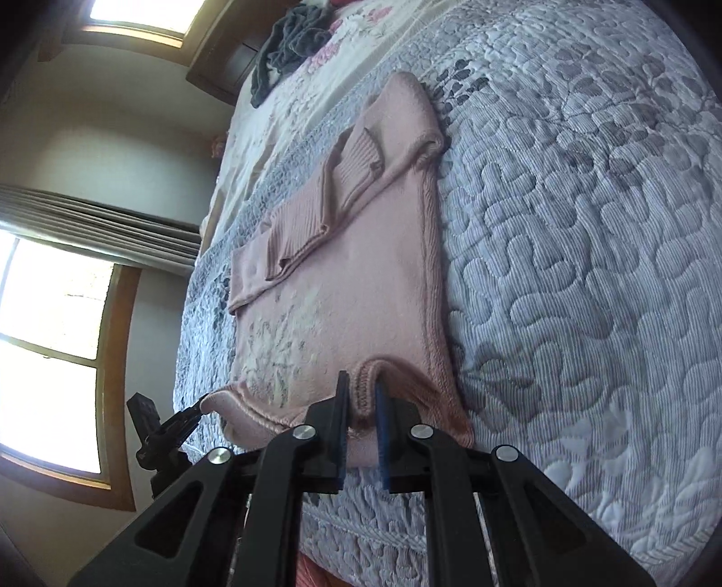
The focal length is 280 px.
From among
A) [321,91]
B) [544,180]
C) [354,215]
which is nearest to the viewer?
[544,180]

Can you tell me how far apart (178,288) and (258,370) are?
142.3cm

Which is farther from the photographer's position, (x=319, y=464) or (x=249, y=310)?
(x=249, y=310)

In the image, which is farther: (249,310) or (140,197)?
(140,197)

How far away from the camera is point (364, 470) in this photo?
22.2 cm

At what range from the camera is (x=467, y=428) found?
14.9cm

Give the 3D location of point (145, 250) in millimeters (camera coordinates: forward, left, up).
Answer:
(1196, 1228, 326)

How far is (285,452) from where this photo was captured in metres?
0.068

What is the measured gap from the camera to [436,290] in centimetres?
18.4

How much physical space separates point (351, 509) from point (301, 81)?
3.393ft

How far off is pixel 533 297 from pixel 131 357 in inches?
69.60

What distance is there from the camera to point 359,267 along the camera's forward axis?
0.273 metres

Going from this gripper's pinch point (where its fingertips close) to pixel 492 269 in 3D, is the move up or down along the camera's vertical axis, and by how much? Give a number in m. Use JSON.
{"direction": "up", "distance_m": 0.061}

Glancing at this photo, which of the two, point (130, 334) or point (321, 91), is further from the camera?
point (130, 334)

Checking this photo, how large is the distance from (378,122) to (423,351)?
0.904 ft

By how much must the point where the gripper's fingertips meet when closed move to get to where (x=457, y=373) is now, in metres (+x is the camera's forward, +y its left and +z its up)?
(0.038, -0.060, -0.006)

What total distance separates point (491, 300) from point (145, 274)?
1.789 m

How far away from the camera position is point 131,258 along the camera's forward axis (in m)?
1.140

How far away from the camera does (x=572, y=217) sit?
0.121 metres

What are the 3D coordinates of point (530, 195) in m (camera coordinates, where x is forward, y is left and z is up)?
(0.143, -0.108, 0.072)

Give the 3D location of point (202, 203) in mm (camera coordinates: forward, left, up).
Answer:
(1571, 1084, 709)

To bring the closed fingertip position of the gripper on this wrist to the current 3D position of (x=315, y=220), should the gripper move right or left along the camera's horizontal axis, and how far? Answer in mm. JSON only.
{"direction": "left", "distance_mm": 61}

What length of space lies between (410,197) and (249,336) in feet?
1.174

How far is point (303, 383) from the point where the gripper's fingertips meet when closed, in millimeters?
188

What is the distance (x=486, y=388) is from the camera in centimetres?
15.0

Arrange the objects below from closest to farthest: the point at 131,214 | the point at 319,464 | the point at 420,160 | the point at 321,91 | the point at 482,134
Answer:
the point at 319,464
the point at 482,134
the point at 420,160
the point at 321,91
the point at 131,214

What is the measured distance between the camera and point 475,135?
18.2cm
